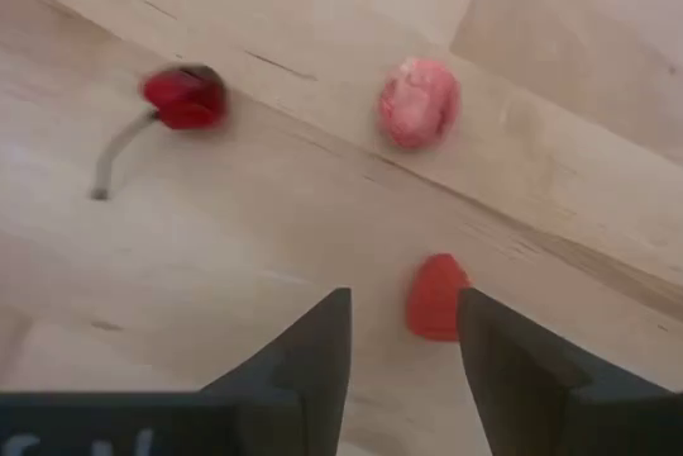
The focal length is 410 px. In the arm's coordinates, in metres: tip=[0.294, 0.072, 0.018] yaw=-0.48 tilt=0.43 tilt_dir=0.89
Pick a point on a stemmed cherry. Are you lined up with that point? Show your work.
Stemmed cherry: pixel (186, 96)
Spot straight below the gripper: (390, 288)
Error right in the picture ≈ -0.066 m
Error up in the picture ≈ 0.060 m
Picture right, in the arm's axes = (cos(yaw), sin(yaw)) = (cos(-0.48), sin(-0.48)) = (0.887, -0.462)
Picture up, in the arm's axes = (-sin(yaw), cos(yaw)) = (0.462, 0.887)
Move = error right × picture right + error up × picture up = -0.066 × (0.887, -0.462) + 0.060 × (0.462, 0.887) = (-0.031, 0.084) m
Goal = tip + move = (0.294, 0.072) + (-0.031, 0.084) = (0.263, 0.156) m
Length of the move = √((-0.031)² + 0.084²) = 0.090 m
Lined up (within 0.02 m)? 0.090 ≥ 0.02, so no
